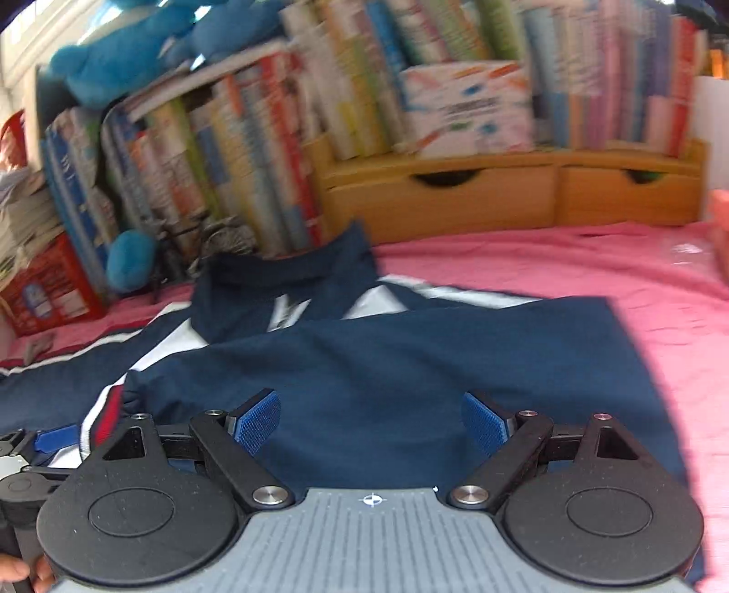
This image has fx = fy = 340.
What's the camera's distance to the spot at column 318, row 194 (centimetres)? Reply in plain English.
From where the picture was taken, the spot at column 318, row 194 is about 33.4 cm away.
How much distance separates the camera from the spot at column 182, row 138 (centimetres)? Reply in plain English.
The camera is separated from the spot at column 182, row 138 by 31.6 cm.
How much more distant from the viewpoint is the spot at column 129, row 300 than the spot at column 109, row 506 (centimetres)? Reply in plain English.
The spot at column 129, row 300 sits deeper in the scene than the spot at column 109, row 506, by 34.4 cm.
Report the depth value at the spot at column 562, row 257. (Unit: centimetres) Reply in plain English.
The spot at column 562, row 257 appears at a camera distance of 28.3 cm.
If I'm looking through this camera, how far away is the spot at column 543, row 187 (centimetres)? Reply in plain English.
In this image, the depth of the spot at column 543, row 187 is roughly 30.4 cm.
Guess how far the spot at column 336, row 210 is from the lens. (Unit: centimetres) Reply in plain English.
The spot at column 336, row 210 appears at a camera distance of 33.7 cm.
